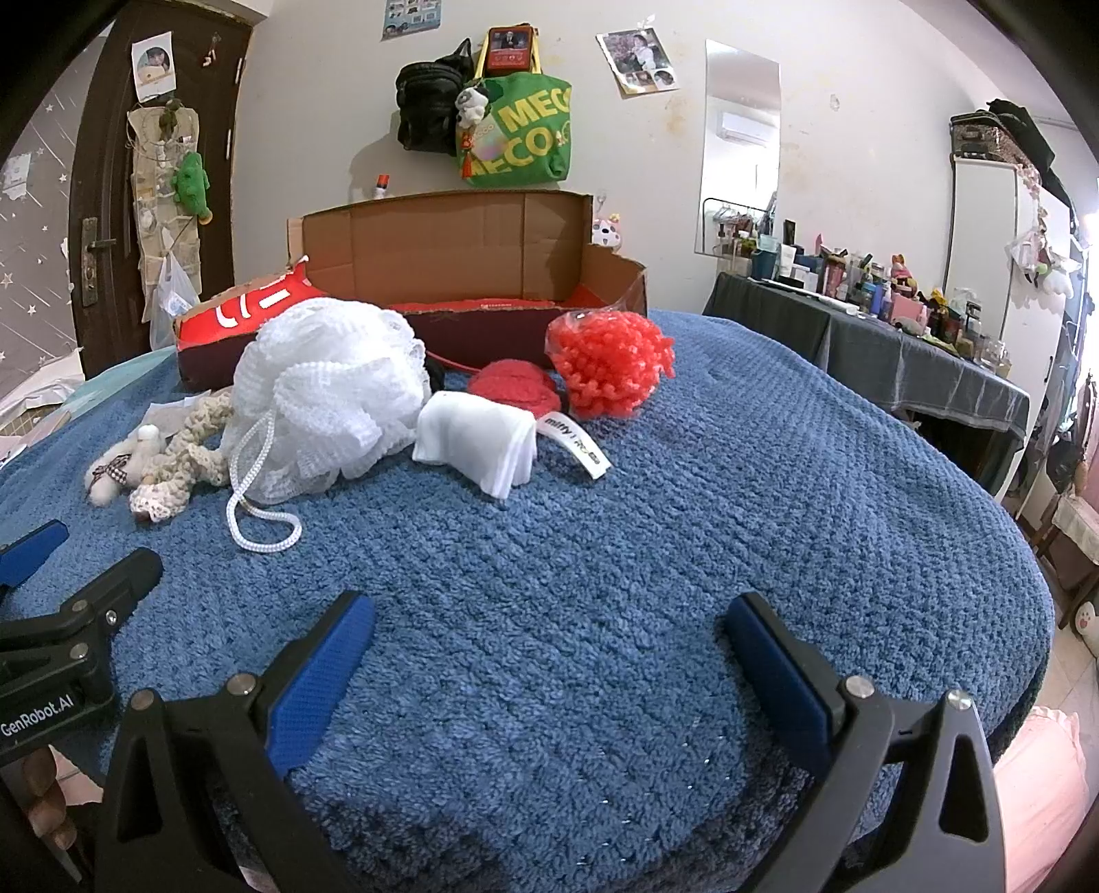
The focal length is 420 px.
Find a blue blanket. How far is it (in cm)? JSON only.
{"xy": [547, 717], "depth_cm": 7.9}
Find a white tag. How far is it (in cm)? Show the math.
Location: (555, 426)
Opposite edges: (543, 416), (607, 469)
Size in the image = √((607 − 543)² + (469 − 416)²) = 83 px
Physical size ≈ 3.4 cm
Distance from the camera = focal length × physical size ÷ size in the image = 420 × 3.4 ÷ 83 = 17.2 cm
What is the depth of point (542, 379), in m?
0.187
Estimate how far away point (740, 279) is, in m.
1.084
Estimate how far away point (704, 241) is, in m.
1.196
